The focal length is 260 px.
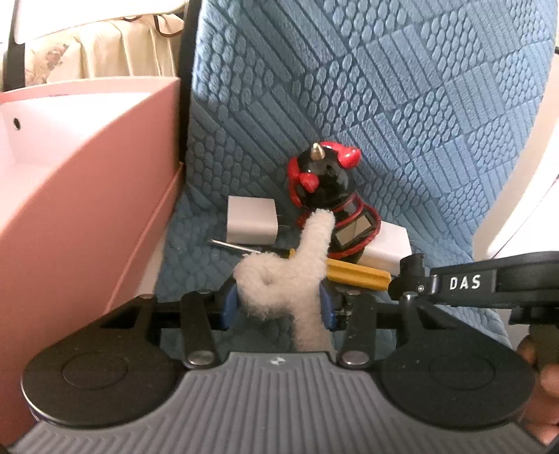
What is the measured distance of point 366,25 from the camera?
14.6 centimetres

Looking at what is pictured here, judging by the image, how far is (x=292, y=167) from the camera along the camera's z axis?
202mm

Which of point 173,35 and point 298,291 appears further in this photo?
point 173,35

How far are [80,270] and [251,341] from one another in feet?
0.39

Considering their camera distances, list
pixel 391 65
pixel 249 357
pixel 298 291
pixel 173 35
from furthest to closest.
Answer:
1. pixel 173 35
2. pixel 391 65
3. pixel 298 291
4. pixel 249 357

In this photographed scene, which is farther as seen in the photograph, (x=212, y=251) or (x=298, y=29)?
(x=212, y=251)

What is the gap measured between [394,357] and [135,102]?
0.17 m

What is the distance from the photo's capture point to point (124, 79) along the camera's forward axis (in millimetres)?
173

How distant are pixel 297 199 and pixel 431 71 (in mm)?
163

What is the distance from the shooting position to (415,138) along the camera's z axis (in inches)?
8.17

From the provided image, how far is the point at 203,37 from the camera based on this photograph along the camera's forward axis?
0.479 ft

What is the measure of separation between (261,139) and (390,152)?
0.12 metres

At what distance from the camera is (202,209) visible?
0.760ft

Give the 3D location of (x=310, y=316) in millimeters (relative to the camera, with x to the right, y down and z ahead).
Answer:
(16, 50, 127)

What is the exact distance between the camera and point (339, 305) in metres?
0.10

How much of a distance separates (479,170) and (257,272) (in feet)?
0.85

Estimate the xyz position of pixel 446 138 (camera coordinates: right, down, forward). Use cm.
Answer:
(16.0, -7.8, 20.5)

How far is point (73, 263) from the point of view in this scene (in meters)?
0.09

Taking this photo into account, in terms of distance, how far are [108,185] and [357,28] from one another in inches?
7.67

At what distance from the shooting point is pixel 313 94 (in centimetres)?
18.3

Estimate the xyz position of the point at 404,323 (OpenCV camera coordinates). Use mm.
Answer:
(42, 35, 76)

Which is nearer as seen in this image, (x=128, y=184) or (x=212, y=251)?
(x=128, y=184)

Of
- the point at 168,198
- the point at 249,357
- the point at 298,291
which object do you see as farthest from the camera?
the point at 168,198
